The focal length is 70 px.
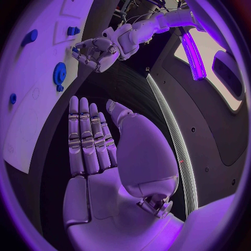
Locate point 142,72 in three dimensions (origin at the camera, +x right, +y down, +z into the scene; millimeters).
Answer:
(818, -1852, 2651)

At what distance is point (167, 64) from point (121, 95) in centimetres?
201.6

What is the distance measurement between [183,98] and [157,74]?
1.40 m

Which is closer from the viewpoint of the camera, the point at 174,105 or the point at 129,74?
the point at 174,105

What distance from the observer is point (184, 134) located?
114.0cm

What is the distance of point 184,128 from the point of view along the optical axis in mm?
1158

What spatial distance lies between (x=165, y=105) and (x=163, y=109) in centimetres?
11.5

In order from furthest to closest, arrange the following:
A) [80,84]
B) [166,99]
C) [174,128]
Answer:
[166,99] → [174,128] → [80,84]

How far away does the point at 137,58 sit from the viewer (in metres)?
2.27

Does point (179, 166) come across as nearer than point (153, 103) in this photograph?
Yes

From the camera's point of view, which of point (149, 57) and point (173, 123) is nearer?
point (173, 123)

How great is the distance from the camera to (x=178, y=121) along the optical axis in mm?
1322

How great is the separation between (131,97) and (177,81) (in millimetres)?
1374

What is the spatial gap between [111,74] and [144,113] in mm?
962

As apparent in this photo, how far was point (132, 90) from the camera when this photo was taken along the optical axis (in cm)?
148.3

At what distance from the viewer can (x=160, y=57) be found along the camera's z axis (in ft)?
6.82

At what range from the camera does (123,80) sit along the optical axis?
1483 mm

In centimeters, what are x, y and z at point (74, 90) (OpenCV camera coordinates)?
(-28.0, -15.6, 31.9)

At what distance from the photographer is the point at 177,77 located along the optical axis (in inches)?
54.23

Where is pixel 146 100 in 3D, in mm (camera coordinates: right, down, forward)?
(568, -483, 1635)

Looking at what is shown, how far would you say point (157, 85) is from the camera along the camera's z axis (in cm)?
217.5

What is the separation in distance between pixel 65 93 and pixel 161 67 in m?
2.90

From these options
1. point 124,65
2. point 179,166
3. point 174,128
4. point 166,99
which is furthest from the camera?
point 124,65
